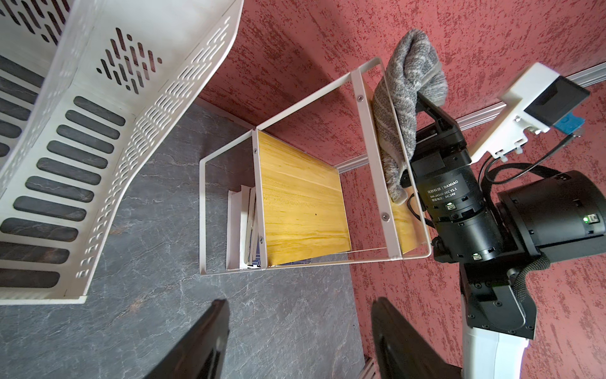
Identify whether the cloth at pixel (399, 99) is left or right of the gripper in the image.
Right, no doubt.

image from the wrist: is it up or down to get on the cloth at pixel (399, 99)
I'd say up.

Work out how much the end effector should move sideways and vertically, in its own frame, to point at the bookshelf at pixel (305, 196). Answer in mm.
To center the bookshelf at pixel (305, 196) on the tool axis, the gripper moves 9 millimeters right and 109 millimeters down.

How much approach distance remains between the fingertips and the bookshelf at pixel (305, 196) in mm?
That'd be 294 millimeters.

